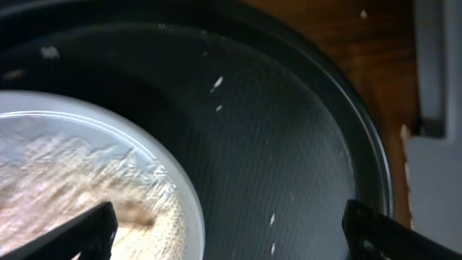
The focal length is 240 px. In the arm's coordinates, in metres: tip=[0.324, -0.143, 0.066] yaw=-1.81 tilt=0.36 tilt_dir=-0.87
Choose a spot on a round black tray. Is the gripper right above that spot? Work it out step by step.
Round black tray: at (303, 137)
Going straight down, the gripper lands at: (208, 164)
Offset right in the image ≈ 0.070 m
Offset up in the image ≈ 0.016 m
Image right, in the arm's axes = (cos(yaw), sin(yaw)) = (cos(-1.81), sin(-1.81)) = (-0.237, -0.972)
Image up, in the arm's axes = (-sin(yaw), cos(yaw)) = (0.972, -0.237)
Move = offset right * image right + offset up * image up = 0.070 * (-0.237, -0.972) + 0.016 * (0.972, -0.237) = (-0.001, -0.072) m
Goal = tip + move = (0.324, -0.143) + (-0.001, -0.072) = (0.323, -0.215) m
Distance to move = sqrt((-0.001)^2 + (-0.072)^2) = 0.072 m
Lined up (within 0.02 m)? 0.072 >= 0.02, so no
